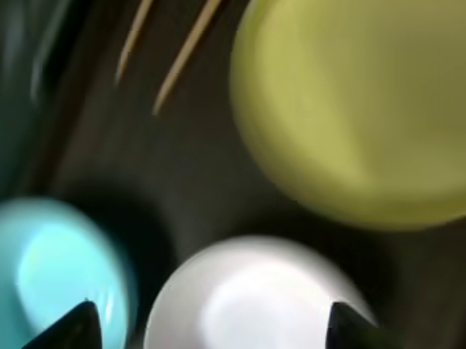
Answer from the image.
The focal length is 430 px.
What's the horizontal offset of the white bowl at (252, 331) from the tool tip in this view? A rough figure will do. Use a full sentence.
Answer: To line the gripper up with the white bowl at (252, 331), it needs to move 3 cm to the right.
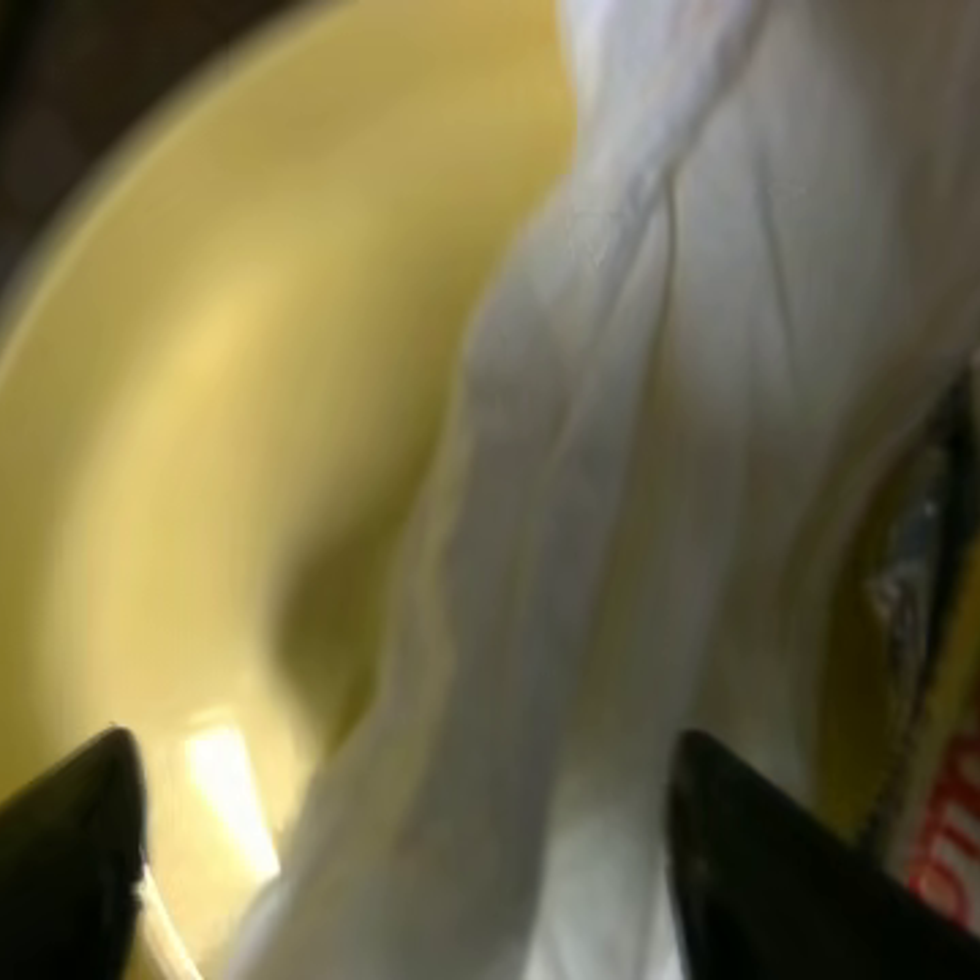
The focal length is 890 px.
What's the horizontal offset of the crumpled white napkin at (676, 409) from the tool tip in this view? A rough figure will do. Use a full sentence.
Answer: To line the gripper up with the crumpled white napkin at (676, 409), it needs to move 3 cm to the right.
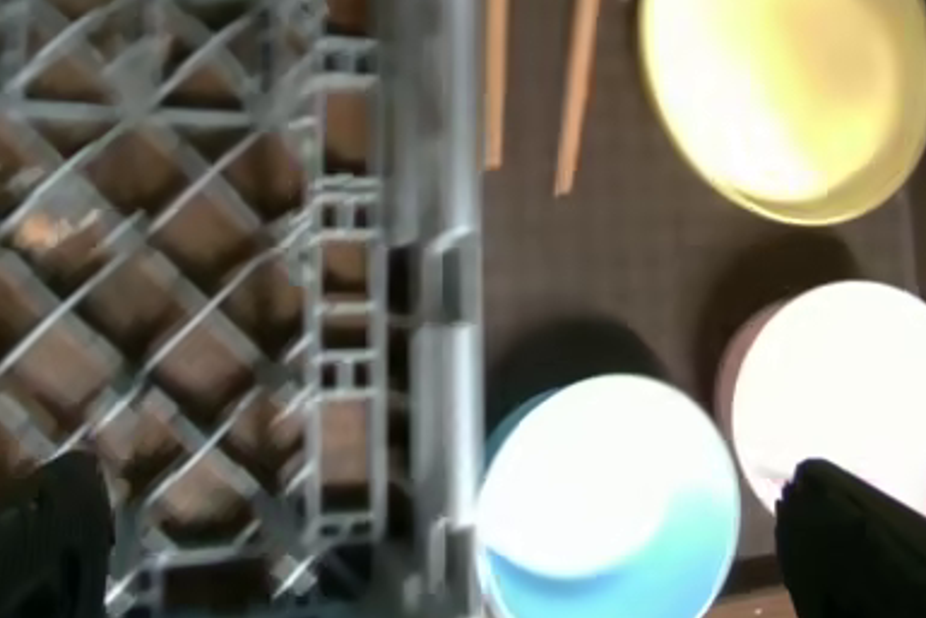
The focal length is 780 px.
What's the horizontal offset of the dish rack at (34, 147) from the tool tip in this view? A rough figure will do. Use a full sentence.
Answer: To line the gripper up with the dish rack at (34, 147), it needs to move 16 cm to the left.
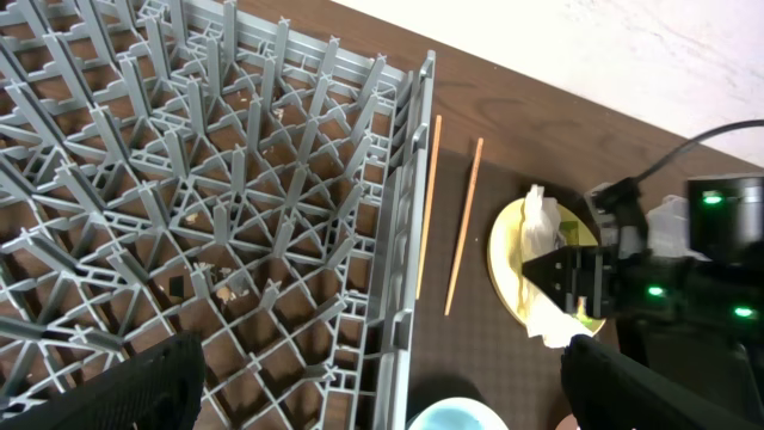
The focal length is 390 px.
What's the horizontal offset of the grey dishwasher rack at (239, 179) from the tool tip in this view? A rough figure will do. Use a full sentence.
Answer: To line the gripper up with the grey dishwasher rack at (239, 179), it needs to move 14 cm to the left.
